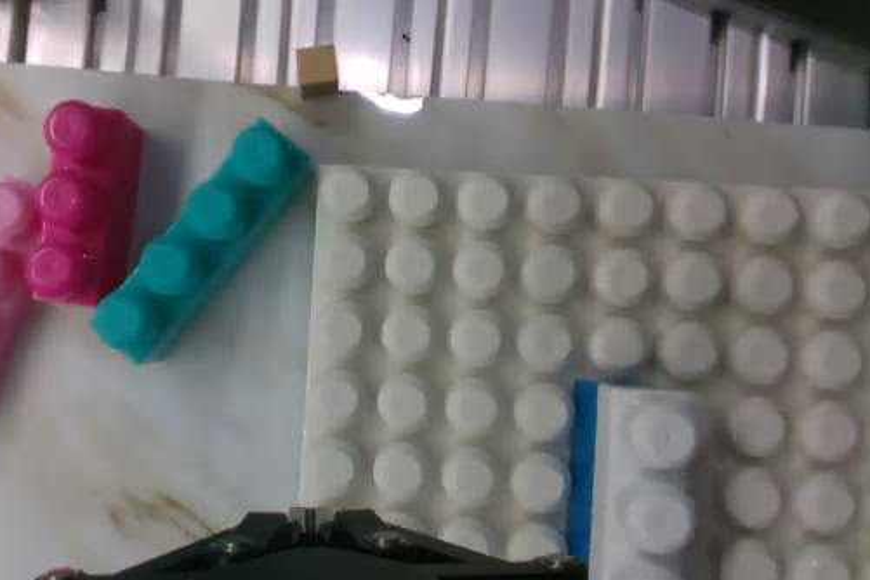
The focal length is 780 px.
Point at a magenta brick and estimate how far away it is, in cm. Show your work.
Position in the image: (79, 263)
Edge pixels: (72, 302), (99, 108)
Apparent size = √((99 - 72)² + (302 - 108)²) = 196 px
Actual size ≈ 8.8 cm
Distance = focal length × actual size / apparent size = 780 × 8.8 / 196 = 35.0 cm
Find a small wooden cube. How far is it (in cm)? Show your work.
Position in the image: (316, 66)
Edge pixels: (314, 46), (320, 96)
Apparent size = √((320 - 314)² + (96 - 46)²) = 50 px
Actual size ≈ 2.4 cm
Distance = focal length × actual size / apparent size = 780 × 2.4 / 50 = 37.4 cm
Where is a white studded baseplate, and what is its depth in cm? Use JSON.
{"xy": [506, 285], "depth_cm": 36.1}
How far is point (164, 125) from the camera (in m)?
0.405
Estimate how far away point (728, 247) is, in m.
0.357
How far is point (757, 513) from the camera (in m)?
0.349
